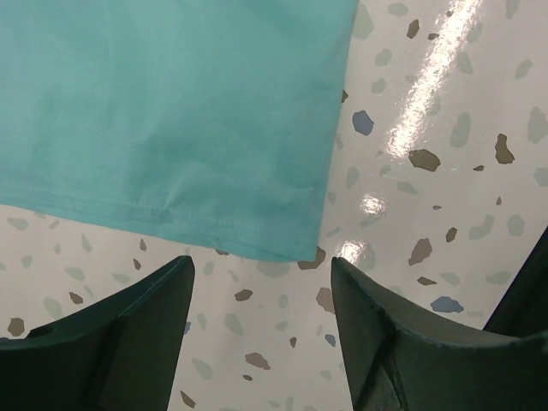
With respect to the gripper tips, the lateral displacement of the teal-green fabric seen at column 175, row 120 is 2.4 in left.
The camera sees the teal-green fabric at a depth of 8.8 in.
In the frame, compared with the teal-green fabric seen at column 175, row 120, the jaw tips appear lower.
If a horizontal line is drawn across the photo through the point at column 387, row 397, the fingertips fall above it.
